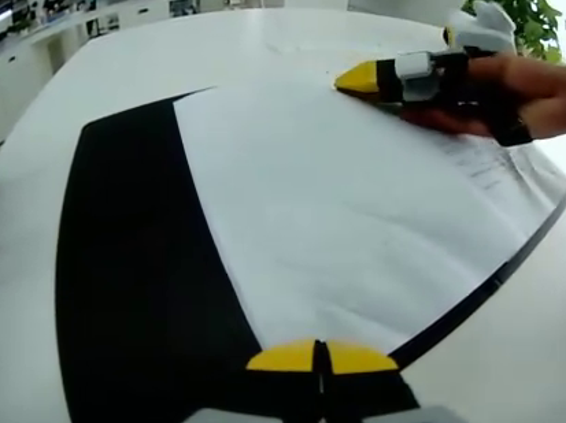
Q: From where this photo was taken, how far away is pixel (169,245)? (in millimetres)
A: Roughly 158 millimetres
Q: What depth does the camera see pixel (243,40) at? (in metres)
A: Roughly 0.473 metres
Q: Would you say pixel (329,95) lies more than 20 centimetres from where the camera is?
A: Yes
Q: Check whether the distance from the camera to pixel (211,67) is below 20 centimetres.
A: No
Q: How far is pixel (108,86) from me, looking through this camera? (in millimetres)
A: Roughly 333 millimetres
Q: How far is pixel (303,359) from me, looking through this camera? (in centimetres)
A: Roughly 9.2 centimetres
